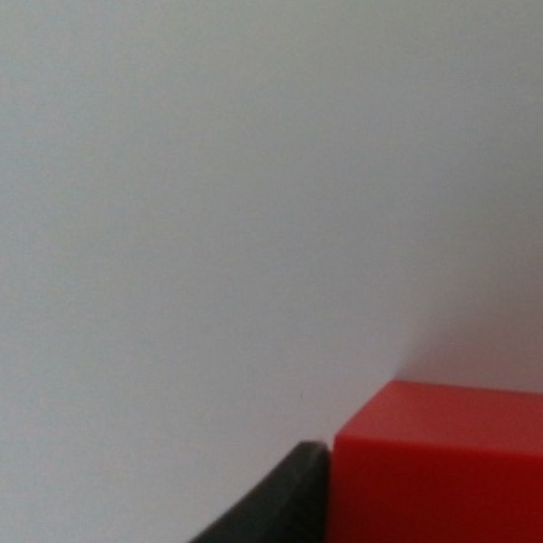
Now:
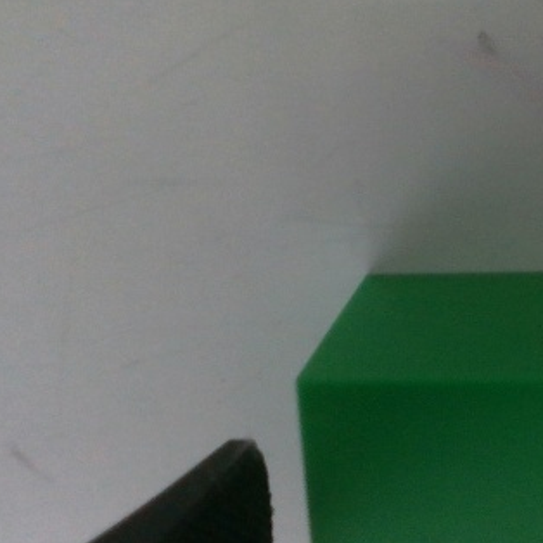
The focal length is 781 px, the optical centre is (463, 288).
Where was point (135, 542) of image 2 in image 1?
on the gripper
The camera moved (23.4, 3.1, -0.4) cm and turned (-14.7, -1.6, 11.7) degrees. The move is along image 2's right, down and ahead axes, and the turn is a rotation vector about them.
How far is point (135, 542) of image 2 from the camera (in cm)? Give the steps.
Same point in image 1: it moves with the camera, so can't triangulate
Depth ~ 8.4 cm
